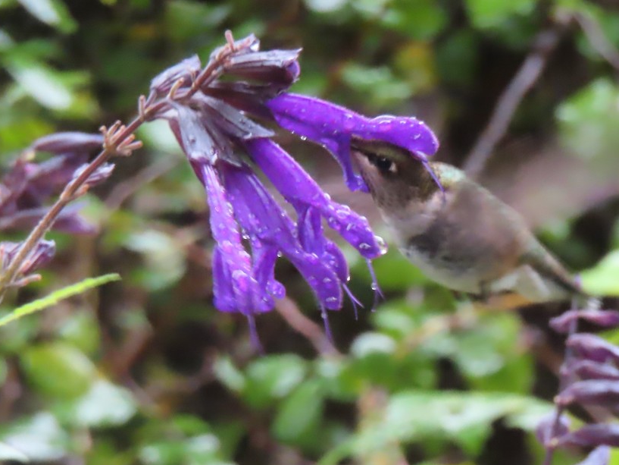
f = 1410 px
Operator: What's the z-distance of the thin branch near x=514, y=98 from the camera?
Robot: 560 mm
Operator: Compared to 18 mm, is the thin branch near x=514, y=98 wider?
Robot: No
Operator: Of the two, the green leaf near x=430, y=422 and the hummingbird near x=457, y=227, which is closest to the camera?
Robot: The hummingbird
